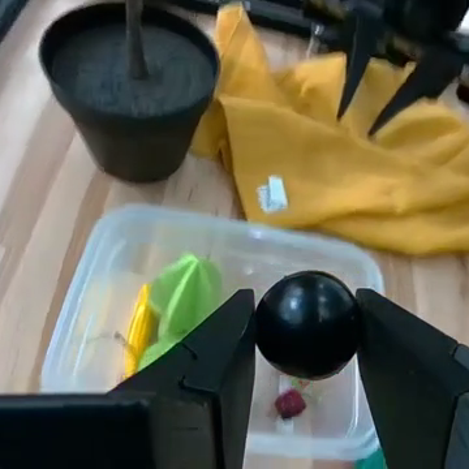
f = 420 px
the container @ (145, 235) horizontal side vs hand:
left
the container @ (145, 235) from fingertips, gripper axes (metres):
left: 0.091 / down: 0.032 / forward: 0.151
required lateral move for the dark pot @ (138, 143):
left
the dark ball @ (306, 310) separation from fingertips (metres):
0.016
